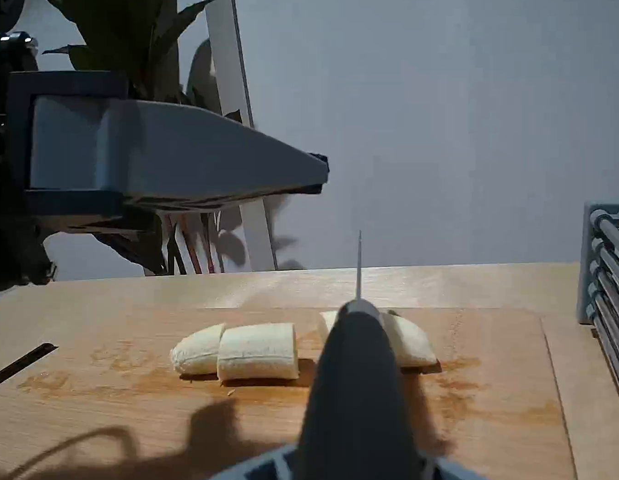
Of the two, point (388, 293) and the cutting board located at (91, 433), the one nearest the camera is the cutting board located at (91, 433).
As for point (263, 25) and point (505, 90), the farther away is point (263, 25).
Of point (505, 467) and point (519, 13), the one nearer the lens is point (505, 467).
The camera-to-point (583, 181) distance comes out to 1217 millimeters.
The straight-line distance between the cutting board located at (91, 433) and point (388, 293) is 278 millimeters.
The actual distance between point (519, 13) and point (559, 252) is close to 689 millimeters.
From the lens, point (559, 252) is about 1286 millimeters away.
